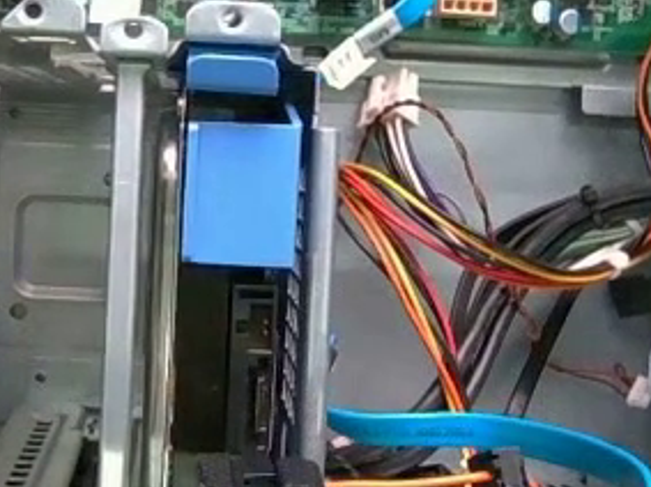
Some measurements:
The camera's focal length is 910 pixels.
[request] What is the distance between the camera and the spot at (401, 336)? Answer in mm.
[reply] 333 mm
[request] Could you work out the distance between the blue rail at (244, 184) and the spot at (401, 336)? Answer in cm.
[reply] 18 cm
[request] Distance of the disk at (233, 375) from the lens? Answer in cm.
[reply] 17 cm
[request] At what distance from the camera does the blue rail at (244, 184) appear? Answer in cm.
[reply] 17 cm
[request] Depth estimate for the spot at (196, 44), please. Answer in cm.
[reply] 16 cm
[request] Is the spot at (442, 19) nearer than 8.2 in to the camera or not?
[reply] No
